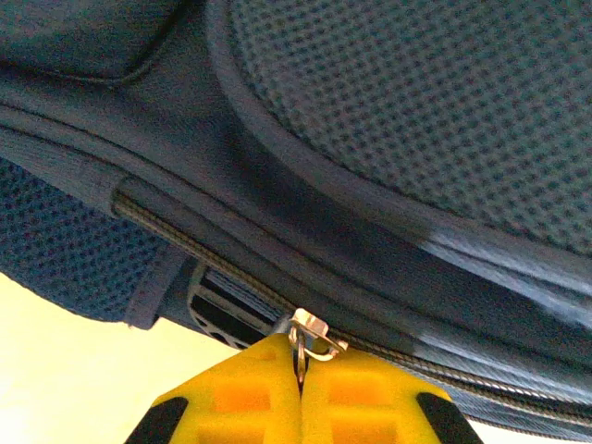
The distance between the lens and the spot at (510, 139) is 6.1 cm.
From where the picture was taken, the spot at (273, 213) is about 8.4 cm away.
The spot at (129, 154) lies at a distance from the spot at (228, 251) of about 3.3 cm.
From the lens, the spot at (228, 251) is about 8.7 cm away.
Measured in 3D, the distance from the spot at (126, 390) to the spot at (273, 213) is 12.9 cm.
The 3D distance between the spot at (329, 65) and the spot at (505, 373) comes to 7.5 cm.
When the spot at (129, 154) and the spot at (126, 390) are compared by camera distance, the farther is the spot at (126, 390).
